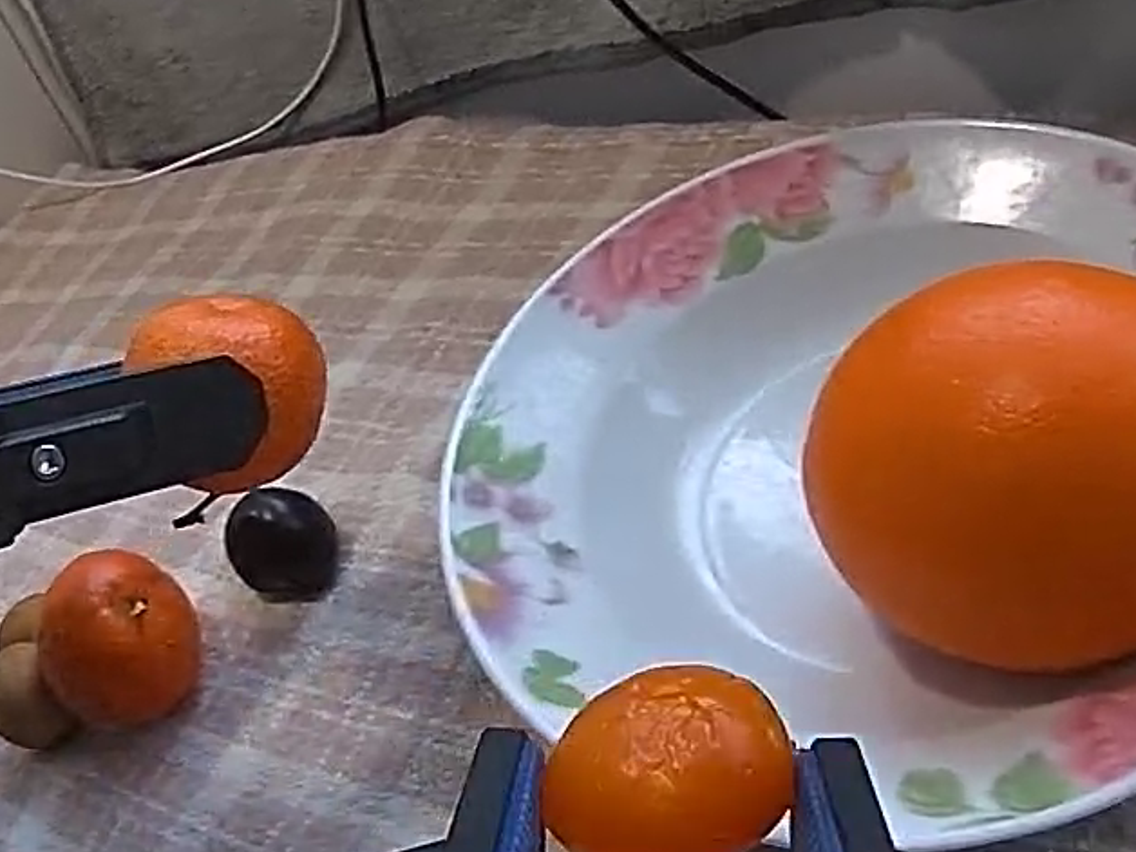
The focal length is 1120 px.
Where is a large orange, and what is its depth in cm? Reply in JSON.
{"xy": [1033, 465], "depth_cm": 14.8}
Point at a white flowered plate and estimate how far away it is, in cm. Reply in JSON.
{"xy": [623, 514], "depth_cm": 22.6}
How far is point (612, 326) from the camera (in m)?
0.25
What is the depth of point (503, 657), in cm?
18.6
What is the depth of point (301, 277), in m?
0.36
